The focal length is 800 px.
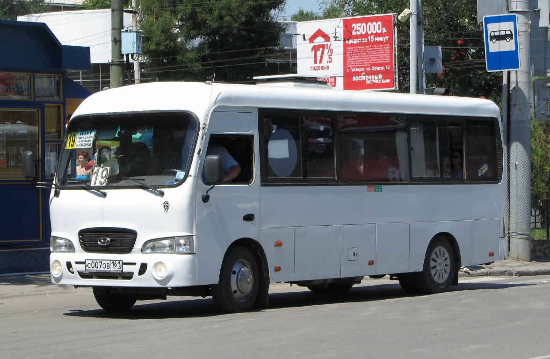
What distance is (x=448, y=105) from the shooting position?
41.4ft

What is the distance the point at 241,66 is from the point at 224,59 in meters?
0.97

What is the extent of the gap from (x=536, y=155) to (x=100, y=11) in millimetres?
35493

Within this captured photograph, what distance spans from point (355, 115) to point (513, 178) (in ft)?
26.0

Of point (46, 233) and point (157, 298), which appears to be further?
point (46, 233)

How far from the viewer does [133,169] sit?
9336mm

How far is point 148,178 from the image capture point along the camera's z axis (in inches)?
362

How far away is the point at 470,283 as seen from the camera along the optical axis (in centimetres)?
1456

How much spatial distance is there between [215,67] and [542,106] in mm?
25506

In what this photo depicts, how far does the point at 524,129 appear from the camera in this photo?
17.9m

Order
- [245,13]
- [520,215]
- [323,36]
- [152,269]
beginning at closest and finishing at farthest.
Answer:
1. [152,269]
2. [520,215]
3. [323,36]
4. [245,13]

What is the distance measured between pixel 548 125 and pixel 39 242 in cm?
1861

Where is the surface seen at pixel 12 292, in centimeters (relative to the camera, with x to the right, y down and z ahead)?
(-394, 170, 1205)

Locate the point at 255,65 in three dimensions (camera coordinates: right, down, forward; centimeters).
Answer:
(-104, -600, 4203)

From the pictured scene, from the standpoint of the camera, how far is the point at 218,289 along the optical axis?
9398 mm

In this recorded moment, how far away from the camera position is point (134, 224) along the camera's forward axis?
356 inches

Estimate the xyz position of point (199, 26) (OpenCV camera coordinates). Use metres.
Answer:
(-3.99, -8.04, 42.06)

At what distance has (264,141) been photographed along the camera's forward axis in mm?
10039

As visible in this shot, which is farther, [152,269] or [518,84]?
[518,84]

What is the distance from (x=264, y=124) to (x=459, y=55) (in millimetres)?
29480

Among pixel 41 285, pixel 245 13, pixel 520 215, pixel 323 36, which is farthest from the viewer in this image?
pixel 245 13

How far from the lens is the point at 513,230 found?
17969 mm

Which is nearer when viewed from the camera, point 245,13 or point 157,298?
point 157,298
